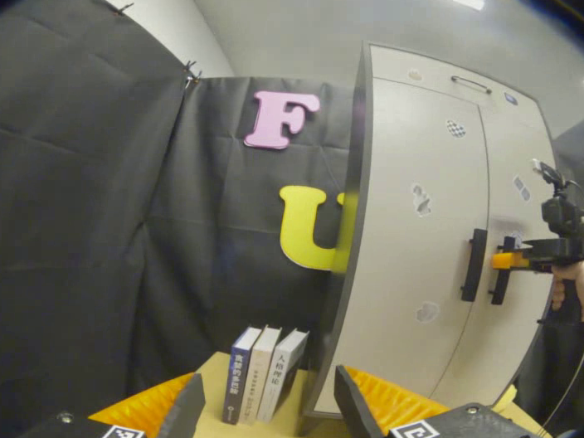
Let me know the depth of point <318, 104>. 104.3 cm
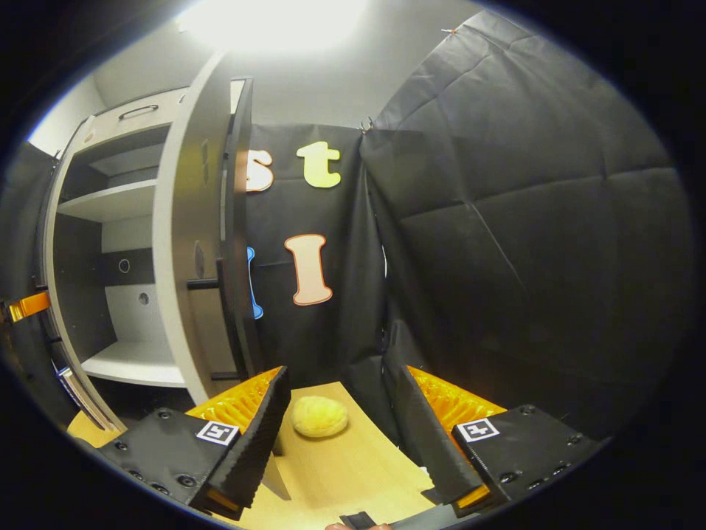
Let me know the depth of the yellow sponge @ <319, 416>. 52.2 cm
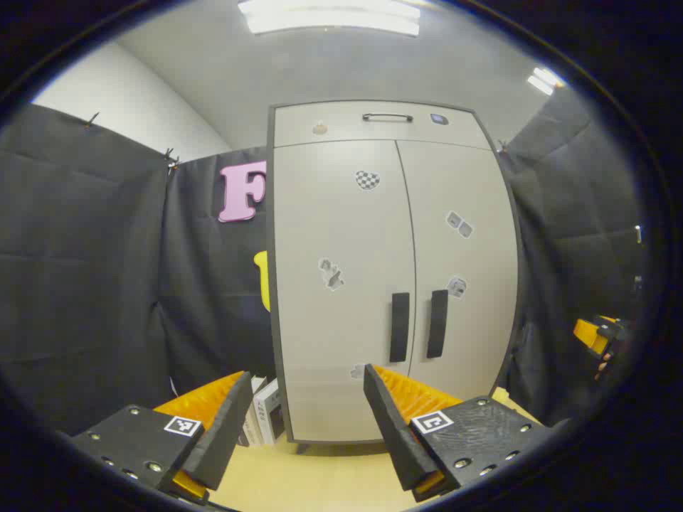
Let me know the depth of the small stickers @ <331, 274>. 41.3 cm
